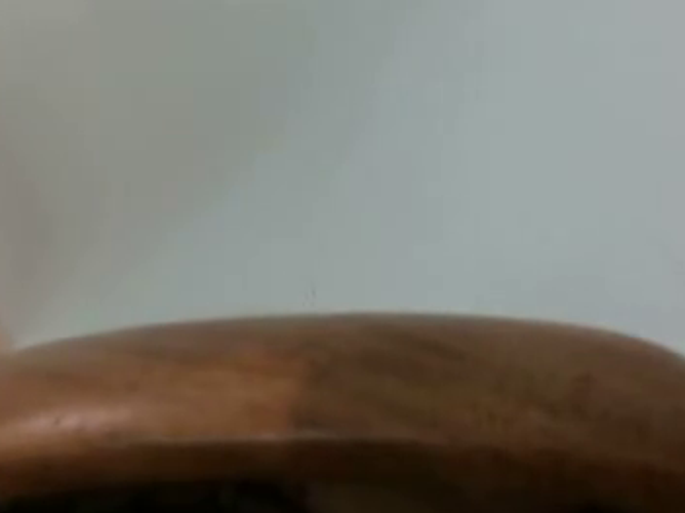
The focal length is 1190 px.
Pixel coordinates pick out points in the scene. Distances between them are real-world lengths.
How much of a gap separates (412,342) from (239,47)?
281mm

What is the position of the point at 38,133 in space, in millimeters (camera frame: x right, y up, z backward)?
(-90, 37, -349)

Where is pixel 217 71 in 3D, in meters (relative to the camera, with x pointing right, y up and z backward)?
(-0.039, 0.059, -0.374)

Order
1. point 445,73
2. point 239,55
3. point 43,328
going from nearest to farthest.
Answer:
point 43,328
point 239,55
point 445,73

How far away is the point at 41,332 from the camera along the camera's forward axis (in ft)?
1.140

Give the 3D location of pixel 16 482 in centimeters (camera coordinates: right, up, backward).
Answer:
(-3.0, -2.1, -10.7)

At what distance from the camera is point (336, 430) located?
0.103m

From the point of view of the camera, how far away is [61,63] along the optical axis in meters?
0.353

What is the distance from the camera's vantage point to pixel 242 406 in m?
0.105

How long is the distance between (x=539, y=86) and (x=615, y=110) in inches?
1.27

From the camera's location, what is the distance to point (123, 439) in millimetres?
105

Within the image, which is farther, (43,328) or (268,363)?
(43,328)

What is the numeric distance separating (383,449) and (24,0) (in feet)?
0.921

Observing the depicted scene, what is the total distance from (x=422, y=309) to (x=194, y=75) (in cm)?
10.9

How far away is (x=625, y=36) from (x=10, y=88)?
0.222 metres

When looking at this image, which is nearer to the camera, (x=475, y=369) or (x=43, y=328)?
(x=475, y=369)

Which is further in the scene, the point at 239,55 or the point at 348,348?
the point at 239,55

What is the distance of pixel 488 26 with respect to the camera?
1.366ft

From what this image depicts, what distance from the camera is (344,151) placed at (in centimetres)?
39.2

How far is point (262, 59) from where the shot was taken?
38.1 centimetres

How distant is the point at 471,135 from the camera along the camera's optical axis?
412 millimetres

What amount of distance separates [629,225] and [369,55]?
0.382 feet

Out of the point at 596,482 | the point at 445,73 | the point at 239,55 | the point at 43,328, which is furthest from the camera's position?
the point at 445,73
